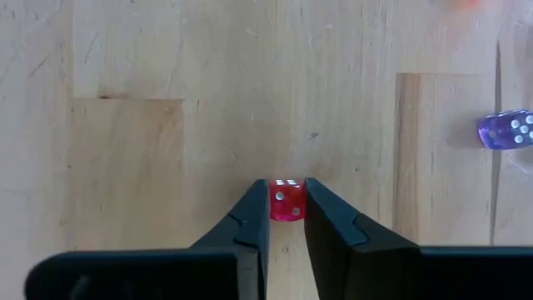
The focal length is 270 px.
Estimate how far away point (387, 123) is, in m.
0.110
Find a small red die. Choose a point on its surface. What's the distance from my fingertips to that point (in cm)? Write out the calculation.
Where the fingertips would meet: at (291, 195), depth ≈ 10.9 cm
Small red die: at (286, 201), depth ≈ 10.2 cm
Ahead = object depth - fingertip depth = 10.2 - 10.9 = -0.7 cm
Right of the fingertips ≈ -0.2 cm
Down from the fingertips ≈ 0.1 cm
Straight-line distance = √(ahead² + right² + down²) = √((-0.7)² + (-0.2)² + 0.1²) = 0.7 cm
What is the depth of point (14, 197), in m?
0.104
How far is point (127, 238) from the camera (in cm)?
10.7
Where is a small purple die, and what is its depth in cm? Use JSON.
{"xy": [506, 129], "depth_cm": 10.2}
